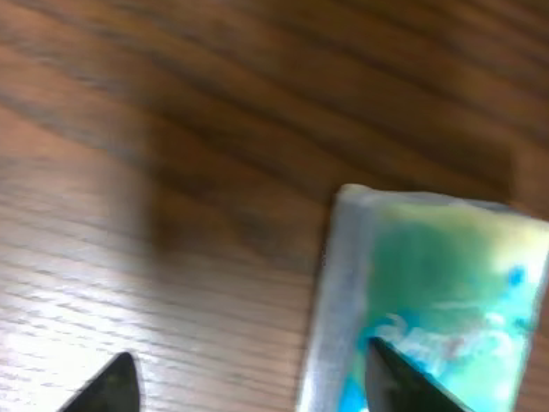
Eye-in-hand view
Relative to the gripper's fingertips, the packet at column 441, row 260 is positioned 1.8 in to the right, 0.8 in up and 0.7 in forward.
